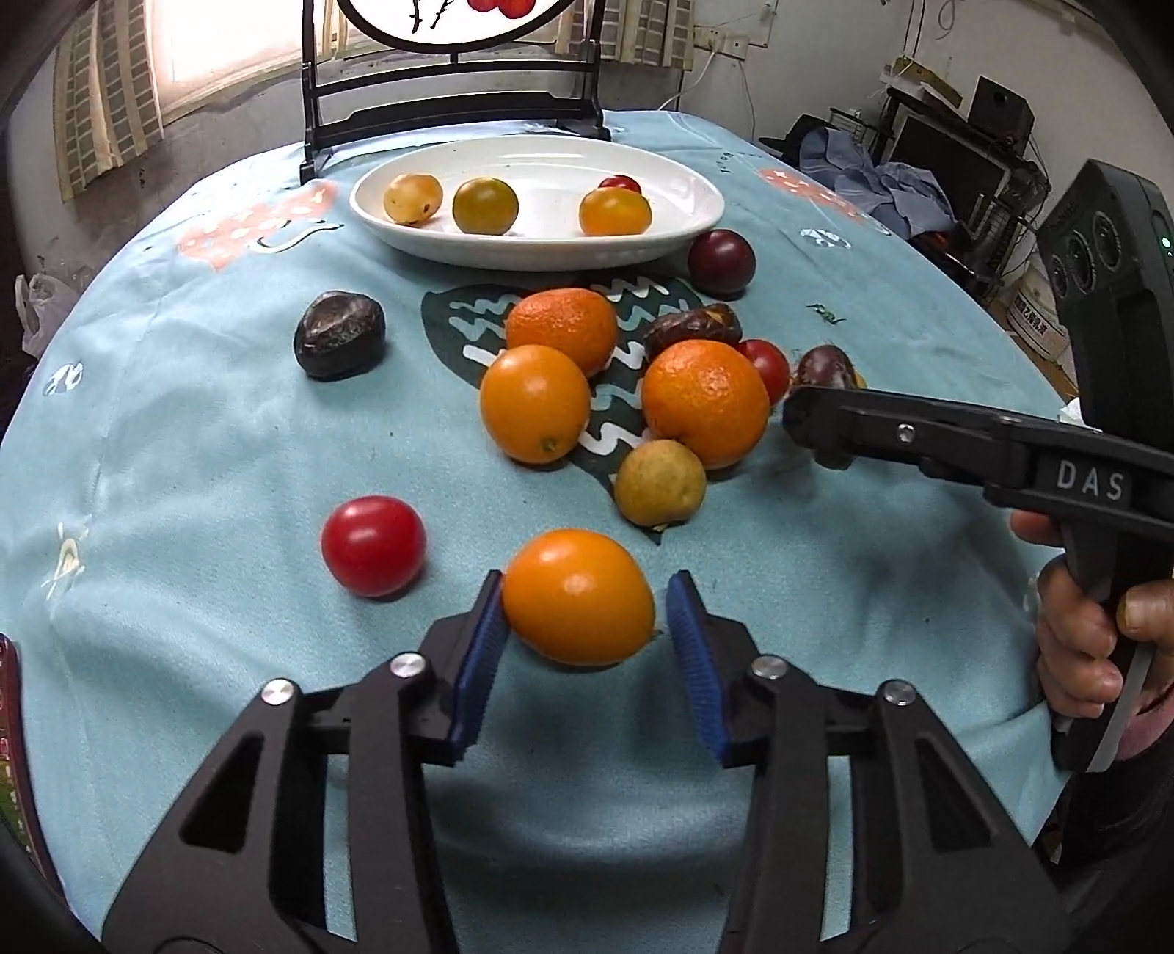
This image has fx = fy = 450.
Taking depth into account, the red tomato located at (373, 545) and the small orange fruit located at (578, 596) are 6 centimeters apart.
The real-world distance between the black stand located at (456, 111) and the plum located at (721, 261) is approximately 43 centimeters.
For the yellow-green fruit located at (659, 483), the width is 3 centimeters.
